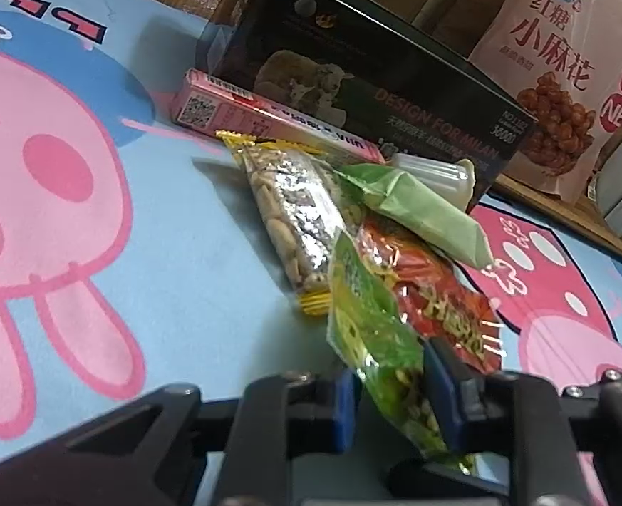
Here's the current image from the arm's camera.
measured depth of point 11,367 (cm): 12.0
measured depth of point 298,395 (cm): 10.3
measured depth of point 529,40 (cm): 43.8
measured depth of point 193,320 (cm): 16.8
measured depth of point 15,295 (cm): 13.5
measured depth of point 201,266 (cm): 18.8
